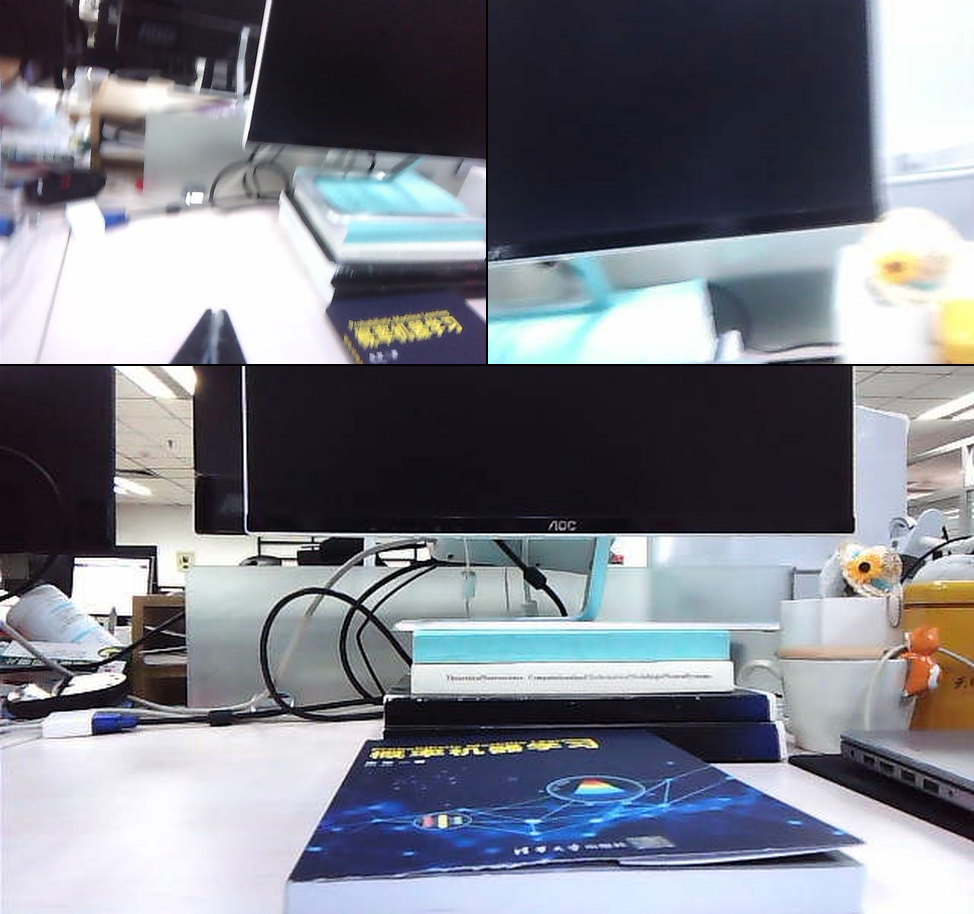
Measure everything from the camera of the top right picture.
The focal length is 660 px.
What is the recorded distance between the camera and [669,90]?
42.9 cm

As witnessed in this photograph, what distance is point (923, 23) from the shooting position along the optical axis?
67.9 cm

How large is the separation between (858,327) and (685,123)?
18.3 centimetres

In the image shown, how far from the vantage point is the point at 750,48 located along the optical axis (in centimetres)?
42.2

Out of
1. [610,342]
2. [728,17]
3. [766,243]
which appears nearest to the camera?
[728,17]

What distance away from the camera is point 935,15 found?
0.676m

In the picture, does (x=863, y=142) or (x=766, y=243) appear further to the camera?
(x=766, y=243)

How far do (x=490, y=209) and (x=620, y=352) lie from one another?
14.0 cm

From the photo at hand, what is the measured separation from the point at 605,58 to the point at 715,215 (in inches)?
4.98

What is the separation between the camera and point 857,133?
0.433 meters

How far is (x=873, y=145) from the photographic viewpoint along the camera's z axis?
0.435 meters

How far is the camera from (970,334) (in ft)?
1.274

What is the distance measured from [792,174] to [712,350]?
170mm

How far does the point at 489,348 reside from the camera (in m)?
0.500

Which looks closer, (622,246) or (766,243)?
(622,246)

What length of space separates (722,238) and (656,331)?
0.102 metres

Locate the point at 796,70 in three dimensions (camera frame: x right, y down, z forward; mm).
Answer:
(41, -69, 424)

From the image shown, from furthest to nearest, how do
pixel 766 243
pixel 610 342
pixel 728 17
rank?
pixel 766 243 → pixel 610 342 → pixel 728 17

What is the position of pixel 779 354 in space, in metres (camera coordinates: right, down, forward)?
(0.047, 0.165, 0.624)

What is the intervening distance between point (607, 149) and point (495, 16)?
10.9cm

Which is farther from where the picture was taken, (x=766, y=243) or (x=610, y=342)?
(x=766, y=243)

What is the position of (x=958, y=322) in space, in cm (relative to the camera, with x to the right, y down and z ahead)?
(13.5, 8.4, 40.1)

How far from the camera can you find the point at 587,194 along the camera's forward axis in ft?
1.468
